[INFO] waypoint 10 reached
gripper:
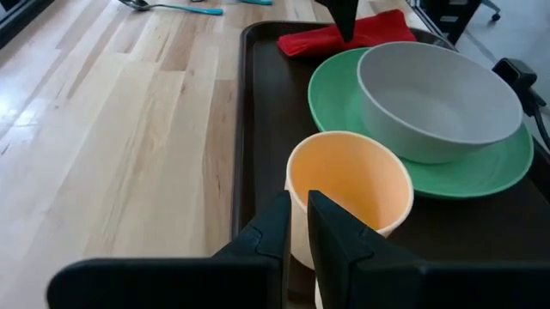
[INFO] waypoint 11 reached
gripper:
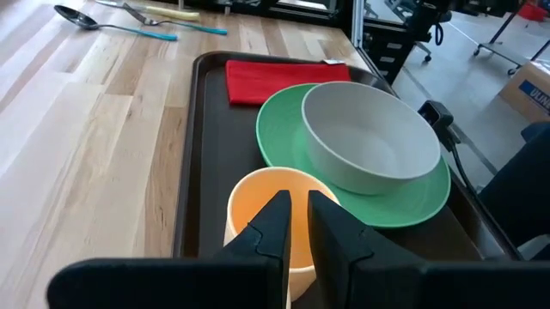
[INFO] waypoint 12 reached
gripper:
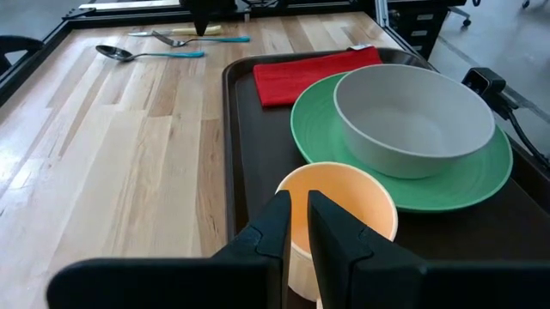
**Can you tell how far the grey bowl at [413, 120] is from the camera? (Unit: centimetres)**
38.1 cm

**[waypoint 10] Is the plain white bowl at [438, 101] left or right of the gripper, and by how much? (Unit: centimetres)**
right by 20.3 cm

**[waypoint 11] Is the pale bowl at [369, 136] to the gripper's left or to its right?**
right

